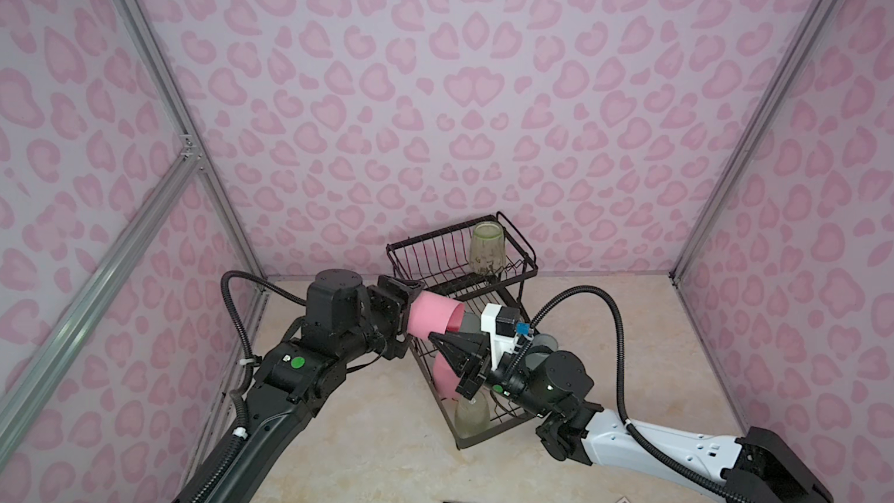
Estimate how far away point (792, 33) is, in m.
0.808
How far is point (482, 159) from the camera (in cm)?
100.2
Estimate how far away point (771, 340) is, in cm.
93.3
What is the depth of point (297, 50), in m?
0.831
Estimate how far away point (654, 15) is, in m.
0.792
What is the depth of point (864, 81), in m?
0.718
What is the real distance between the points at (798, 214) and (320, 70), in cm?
97.4
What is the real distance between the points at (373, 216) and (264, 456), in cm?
76.8
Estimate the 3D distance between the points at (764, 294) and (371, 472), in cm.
92.3
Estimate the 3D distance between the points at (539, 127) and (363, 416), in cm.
73.5
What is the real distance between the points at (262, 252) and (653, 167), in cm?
101.1
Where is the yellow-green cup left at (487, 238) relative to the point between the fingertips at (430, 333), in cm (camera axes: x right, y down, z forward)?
10.9, -18.6, 25.2
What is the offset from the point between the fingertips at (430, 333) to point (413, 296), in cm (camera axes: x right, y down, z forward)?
-2.4, -5.5, -2.2
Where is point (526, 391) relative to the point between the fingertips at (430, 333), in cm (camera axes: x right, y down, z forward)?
13.7, 8.0, -3.4
